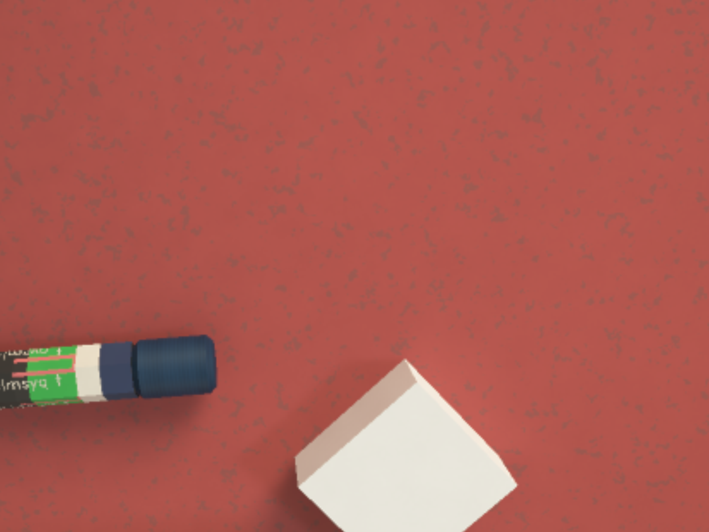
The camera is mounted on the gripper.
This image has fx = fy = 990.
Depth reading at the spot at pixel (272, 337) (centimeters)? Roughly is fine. 15cm
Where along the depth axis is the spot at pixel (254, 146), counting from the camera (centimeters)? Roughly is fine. 15cm
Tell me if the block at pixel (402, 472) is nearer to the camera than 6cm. No
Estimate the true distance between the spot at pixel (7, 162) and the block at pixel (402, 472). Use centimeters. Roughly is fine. 7cm
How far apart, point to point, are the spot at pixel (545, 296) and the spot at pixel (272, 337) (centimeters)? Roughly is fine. 4cm
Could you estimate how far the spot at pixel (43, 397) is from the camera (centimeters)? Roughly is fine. 14cm
